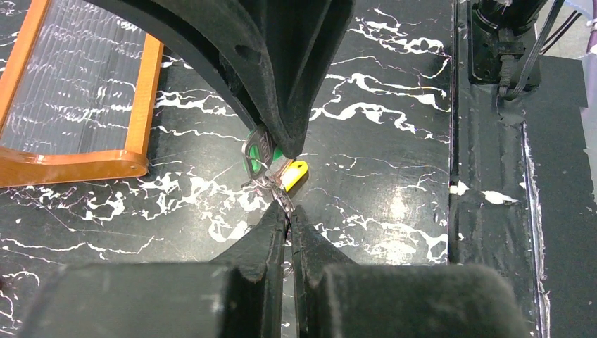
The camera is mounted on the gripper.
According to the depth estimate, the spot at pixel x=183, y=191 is 30.3 cm from the camera.
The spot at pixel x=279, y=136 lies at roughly 13.9 cm from the camera.
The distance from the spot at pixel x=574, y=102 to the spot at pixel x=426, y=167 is 17.7 cm.
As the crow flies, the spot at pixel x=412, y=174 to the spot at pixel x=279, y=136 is 20.0 cm.
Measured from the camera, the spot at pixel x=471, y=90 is 32.9 cm away.
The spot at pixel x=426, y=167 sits 29.7 cm from the camera.
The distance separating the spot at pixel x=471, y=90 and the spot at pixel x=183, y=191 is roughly 32.4 cm.
